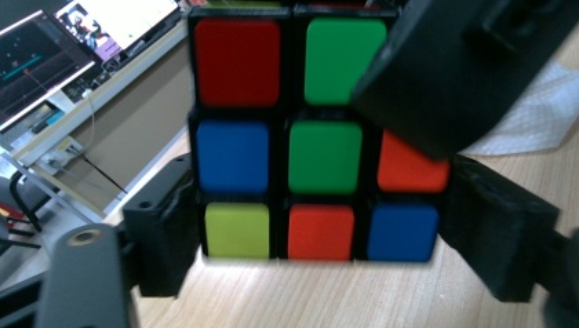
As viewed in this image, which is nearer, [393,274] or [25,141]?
[393,274]

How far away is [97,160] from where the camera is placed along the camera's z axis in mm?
1356

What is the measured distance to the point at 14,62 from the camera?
147.1 centimetres

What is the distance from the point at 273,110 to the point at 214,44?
1.8 centimetres

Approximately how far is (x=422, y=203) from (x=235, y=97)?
5.0 cm

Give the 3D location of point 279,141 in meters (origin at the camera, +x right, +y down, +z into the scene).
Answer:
(-0.002, -0.005, 0.070)

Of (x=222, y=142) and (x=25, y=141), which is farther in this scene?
(x=25, y=141)

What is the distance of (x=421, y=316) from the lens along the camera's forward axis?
14.4 cm

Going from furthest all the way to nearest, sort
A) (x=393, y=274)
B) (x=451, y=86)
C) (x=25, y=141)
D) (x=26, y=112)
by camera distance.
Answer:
1. (x=26, y=112)
2. (x=25, y=141)
3. (x=393, y=274)
4. (x=451, y=86)

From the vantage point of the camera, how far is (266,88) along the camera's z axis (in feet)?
0.214

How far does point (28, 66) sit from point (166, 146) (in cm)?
78.5

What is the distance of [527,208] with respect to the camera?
0.062m

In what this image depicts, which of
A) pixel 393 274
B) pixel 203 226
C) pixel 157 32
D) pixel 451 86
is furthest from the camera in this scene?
pixel 157 32

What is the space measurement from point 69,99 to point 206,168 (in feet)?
5.345

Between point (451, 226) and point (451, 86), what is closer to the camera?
point (451, 86)

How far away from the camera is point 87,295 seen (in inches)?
1.97

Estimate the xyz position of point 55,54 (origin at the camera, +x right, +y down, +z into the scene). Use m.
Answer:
(-1.239, -0.581, 1.571)

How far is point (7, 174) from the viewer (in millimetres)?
2424

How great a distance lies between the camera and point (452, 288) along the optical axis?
0.477ft

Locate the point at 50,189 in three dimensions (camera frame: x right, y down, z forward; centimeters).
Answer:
(-105.6, 11.3, 130.8)

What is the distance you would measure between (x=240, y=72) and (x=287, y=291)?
165 millimetres

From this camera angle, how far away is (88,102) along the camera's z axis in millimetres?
1335
